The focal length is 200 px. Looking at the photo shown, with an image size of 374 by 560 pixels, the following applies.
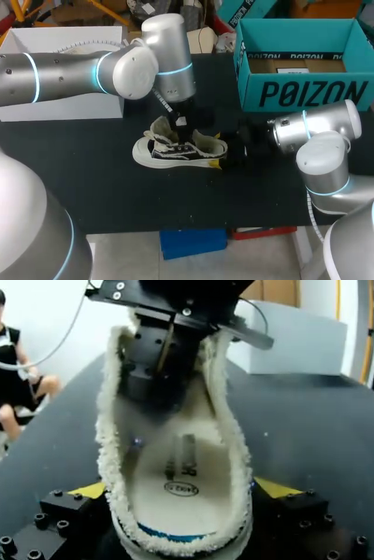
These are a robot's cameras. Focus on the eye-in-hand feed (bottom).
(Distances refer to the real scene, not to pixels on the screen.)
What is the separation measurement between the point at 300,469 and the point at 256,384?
203mm

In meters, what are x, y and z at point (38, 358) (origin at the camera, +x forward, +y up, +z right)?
(1.357, 0.540, -1.352)

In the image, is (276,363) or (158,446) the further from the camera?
(276,363)

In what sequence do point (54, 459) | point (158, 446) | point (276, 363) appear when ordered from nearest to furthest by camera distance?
1. point (158, 446)
2. point (54, 459)
3. point (276, 363)

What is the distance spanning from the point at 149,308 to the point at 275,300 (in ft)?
5.215

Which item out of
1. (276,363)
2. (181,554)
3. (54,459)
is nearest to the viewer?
(181,554)

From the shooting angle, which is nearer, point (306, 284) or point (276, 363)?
point (276, 363)

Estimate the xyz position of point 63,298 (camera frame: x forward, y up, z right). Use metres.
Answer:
(1.168, 0.998, -1.028)

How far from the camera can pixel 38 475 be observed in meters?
0.132

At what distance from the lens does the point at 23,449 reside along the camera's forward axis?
0.524 ft

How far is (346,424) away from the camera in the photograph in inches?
7.85

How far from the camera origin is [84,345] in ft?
4.590

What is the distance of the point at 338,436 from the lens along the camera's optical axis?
0.585 ft

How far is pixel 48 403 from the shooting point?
261mm

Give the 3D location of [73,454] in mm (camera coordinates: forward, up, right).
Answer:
(160, -32, -105)

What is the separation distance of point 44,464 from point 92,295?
0.491 feet

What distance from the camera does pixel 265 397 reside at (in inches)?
10.44

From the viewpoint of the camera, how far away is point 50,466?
0.144 metres

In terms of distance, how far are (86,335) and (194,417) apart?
1.627 metres

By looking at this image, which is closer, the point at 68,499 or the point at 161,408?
the point at 68,499

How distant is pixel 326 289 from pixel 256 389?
57.84 inches

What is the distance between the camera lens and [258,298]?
4.011ft

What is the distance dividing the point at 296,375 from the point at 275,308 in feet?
0.484
